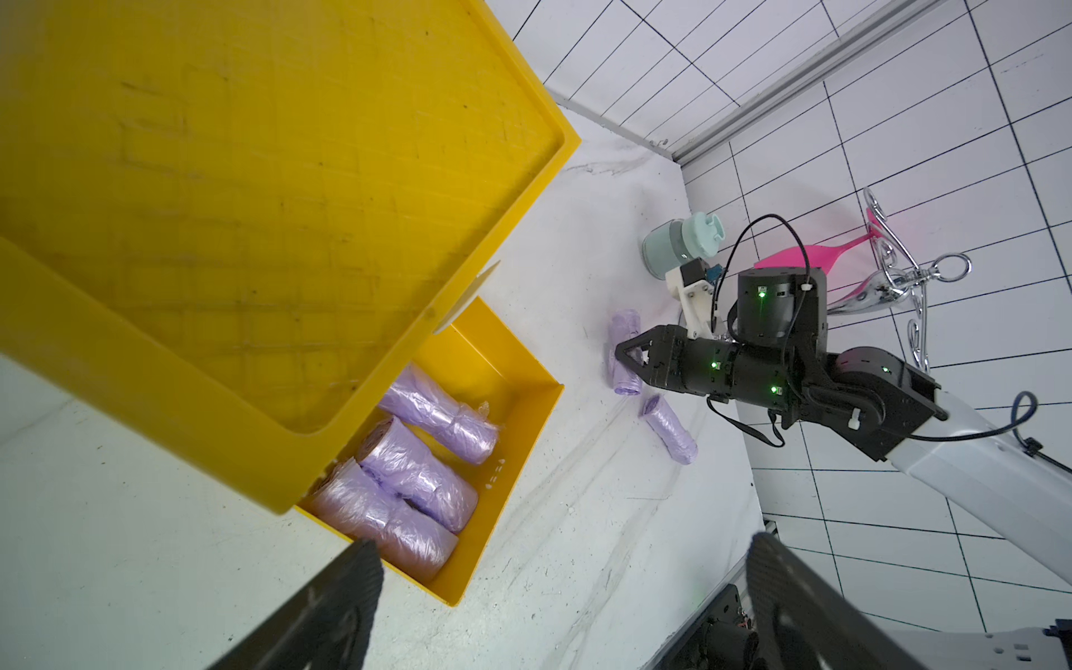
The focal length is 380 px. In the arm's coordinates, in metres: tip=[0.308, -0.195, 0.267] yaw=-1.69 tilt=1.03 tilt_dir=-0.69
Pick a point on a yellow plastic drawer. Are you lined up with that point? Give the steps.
Yellow plastic drawer: pixel (273, 171)
Where the gripper would land if lowered straight down: (334, 506)
Error right in the picture ~ -0.073 m
Error up in the picture ~ 0.089 m
Picture right, in the arm's axes = (cos(yaw), sin(yaw)) = (cos(-1.69), sin(-1.69)) = (-0.119, -0.993)
Picture up, in the arm's axes = (-sin(yaw), cos(yaw)) = (0.993, -0.119)
Move = error right * picture right + error up * picture up = -0.073 * (-0.119, -0.993) + 0.089 * (0.993, -0.119) = (0.097, 0.062) m
Target = tip + move = (0.308, -0.195) + (0.097, 0.062) = (0.405, -0.133) m
Distance to move = sqrt(0.097**2 + 0.062**2) = 0.115 m
Lined up (within 0.02 m)? 0.115 >= 0.02, so no
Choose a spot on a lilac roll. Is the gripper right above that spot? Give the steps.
Lilac roll: pixel (656, 412)
Where the gripper would land if lowered straight down: (334, 506)
Error right in the picture ~ 0.374 m
Error up in the picture ~ 0.093 m
Picture right, in the arm's axes = (cos(yaw), sin(yaw)) = (cos(-1.69), sin(-1.69)) = (-0.119, -0.993)
Picture up, in the arm's axes = (-sin(yaw), cos(yaw)) = (0.993, -0.119)
Move = error right * picture right + error up * picture up = 0.374 * (-0.119, -0.993) + 0.093 * (0.993, -0.119) = (0.048, -0.382) m
Target = tip + move = (0.308, -0.195) + (0.048, -0.382) = (0.356, -0.577) m
Distance to move = sqrt(0.048**2 + (-0.382)**2) = 0.385 m
Lined up (within 0.02 m)? 0.385 >= 0.02, so no
